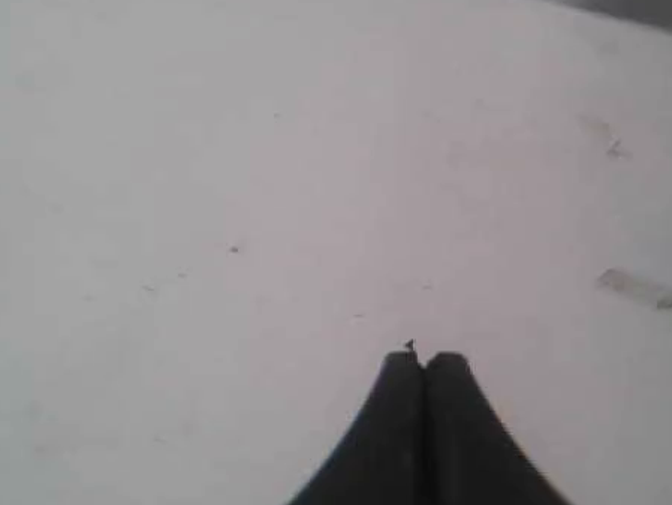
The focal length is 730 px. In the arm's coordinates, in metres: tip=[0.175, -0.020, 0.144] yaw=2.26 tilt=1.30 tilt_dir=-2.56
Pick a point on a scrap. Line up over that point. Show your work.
Scrap: at (642, 289)
Where the gripper would land: below the image
Offset right in the image ≈ 0.187 m
Offset up in the image ≈ 0.230 m
Image right, in the arm's axes = (cos(yaw), sin(yaw)) = (cos(2.26), sin(2.26)) = (-0.636, 0.772)
Image up, in the arm's axes = (-sin(yaw), cos(yaw)) = (-0.772, -0.636)
Move = offset right · image right + offset up · image up = 0.187 · (-0.636, 0.772) + 0.230 · (-0.772, -0.636) = (-0.296, -0.002) m
Target = tip + move = (0.175, -0.020) + (-0.296, -0.002) = (-0.121, -0.022) m
Distance to move = √((-0.296)² + (-0.002)²) = 0.296 m
Lined up before the move (within 0.02 m)? 0.296 ≥ 0.02, so no
